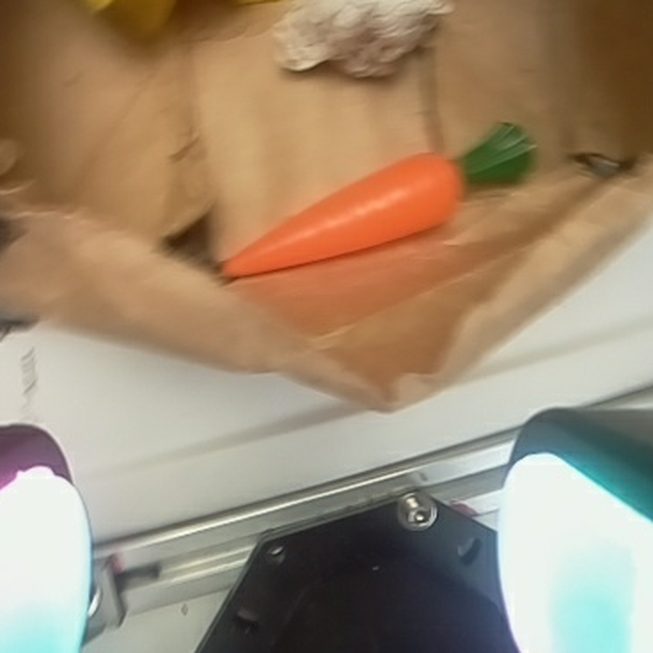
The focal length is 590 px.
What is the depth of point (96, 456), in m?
0.239
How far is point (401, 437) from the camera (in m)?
0.245
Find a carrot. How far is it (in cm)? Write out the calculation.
Location: (414, 194)
Edges: (236, 254), (460, 179)
Size in pixels = sqrt((460 - 236)^2 + (254 - 179)^2) = 236 px
Real size ≈ 9.6 cm
Depth = focal length * real size / size in pixels = 590 * 9.6 / 236 = 24.0 cm
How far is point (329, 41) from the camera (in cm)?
22.7
